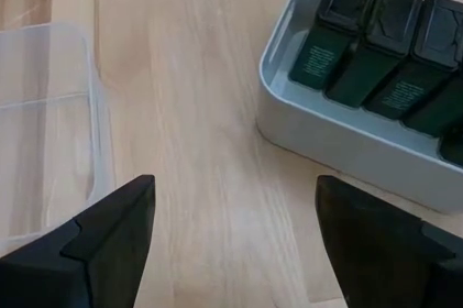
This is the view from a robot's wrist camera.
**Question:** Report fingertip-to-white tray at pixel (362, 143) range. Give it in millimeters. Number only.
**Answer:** 145

